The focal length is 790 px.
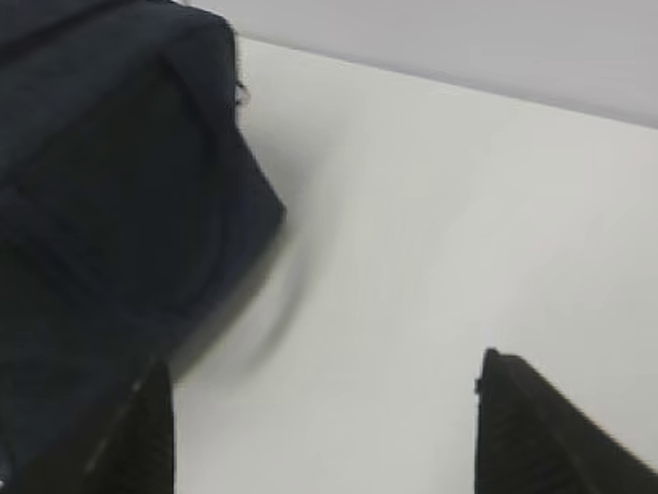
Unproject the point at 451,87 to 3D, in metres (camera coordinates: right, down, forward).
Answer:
(0.092, -0.120, 0.595)

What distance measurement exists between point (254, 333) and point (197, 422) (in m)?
0.062

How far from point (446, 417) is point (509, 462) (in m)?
0.327

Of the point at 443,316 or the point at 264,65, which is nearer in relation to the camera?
the point at 443,316

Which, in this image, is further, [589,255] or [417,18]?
[417,18]

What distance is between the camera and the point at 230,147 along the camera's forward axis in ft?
1.331

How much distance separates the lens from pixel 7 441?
1.241 feet

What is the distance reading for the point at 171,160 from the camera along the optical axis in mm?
384

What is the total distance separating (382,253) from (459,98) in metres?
0.159

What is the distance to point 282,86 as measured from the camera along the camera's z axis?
613mm

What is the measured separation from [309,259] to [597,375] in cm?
18.2

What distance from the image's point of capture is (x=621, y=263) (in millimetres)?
476

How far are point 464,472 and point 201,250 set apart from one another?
0.178 m

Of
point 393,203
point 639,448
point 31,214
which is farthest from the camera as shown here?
point 393,203

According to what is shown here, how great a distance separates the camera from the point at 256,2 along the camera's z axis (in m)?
0.665

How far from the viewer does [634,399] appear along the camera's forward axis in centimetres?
41.9

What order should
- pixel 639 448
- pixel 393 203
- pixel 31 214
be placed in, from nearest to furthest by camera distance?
pixel 31 214
pixel 639 448
pixel 393 203

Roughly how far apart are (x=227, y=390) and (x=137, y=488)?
34.7 cm

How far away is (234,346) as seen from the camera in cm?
45.9

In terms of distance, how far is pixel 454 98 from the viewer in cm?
58.6

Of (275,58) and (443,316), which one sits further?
(275,58)

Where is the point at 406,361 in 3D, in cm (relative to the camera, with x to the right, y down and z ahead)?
(4.3, 6.4, 44.4)

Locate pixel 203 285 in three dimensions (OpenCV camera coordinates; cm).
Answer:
(-7.0, 2.1, 43.7)
